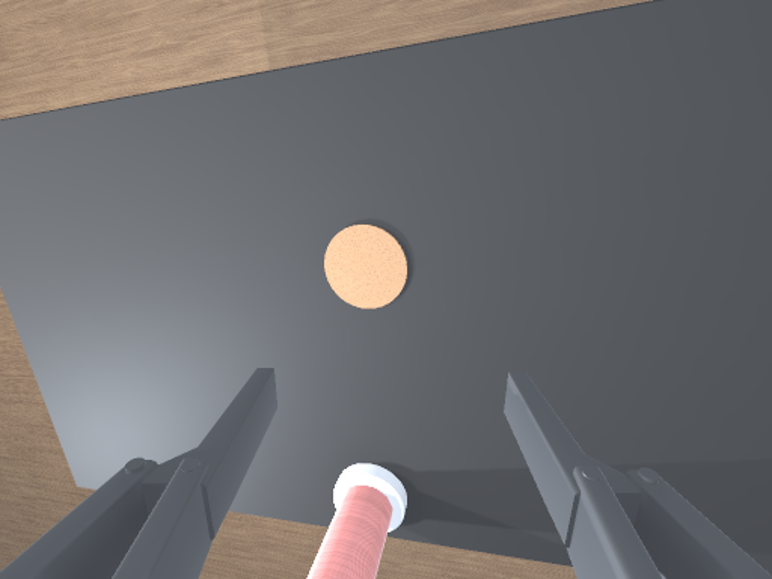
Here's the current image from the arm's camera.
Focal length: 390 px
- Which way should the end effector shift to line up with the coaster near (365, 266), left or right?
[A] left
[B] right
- [A]
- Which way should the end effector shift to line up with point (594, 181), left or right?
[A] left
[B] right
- [B]
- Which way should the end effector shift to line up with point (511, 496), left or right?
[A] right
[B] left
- [A]
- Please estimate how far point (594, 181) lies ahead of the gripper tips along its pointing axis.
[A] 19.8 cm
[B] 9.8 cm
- [A]
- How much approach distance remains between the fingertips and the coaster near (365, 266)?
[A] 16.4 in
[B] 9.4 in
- [B]
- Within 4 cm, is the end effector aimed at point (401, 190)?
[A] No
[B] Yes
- [A]
